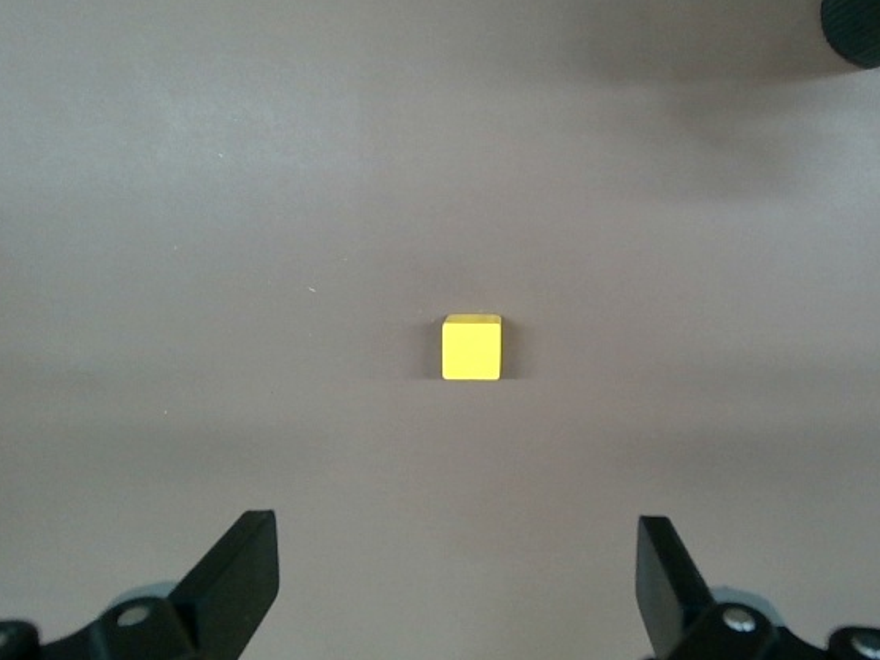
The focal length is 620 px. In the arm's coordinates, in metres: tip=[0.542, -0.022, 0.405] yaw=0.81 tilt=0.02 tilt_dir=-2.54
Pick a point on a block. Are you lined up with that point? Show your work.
Block: at (471, 346)
Going straight down, the gripper lands at: (495, 330)
Error right in the picture ≈ -0.020 m
Error up in the picture ≈ -0.012 m
Picture right, in the arm's axes = (cos(yaw), sin(yaw)) = (cos(0.81), sin(0.81)) = (0.689, 0.724)
Picture up, in the arm's axes = (-sin(yaw), cos(yaw)) = (-0.724, 0.689)
Move = error right · picture right + error up · picture up = -0.020 · (0.689, 0.724) + (-0.012) · (-0.724, 0.689) = (-0.005, -0.023) m
New position = tip + move = (0.542, -0.022) + (-0.005, -0.023) = (0.537, -0.045) m
Length of the move = √((-0.005)² + (-0.023)²) = 0.024 m
Lined up (within 0.02 m)? 0.024 ≥ 0.02, so no
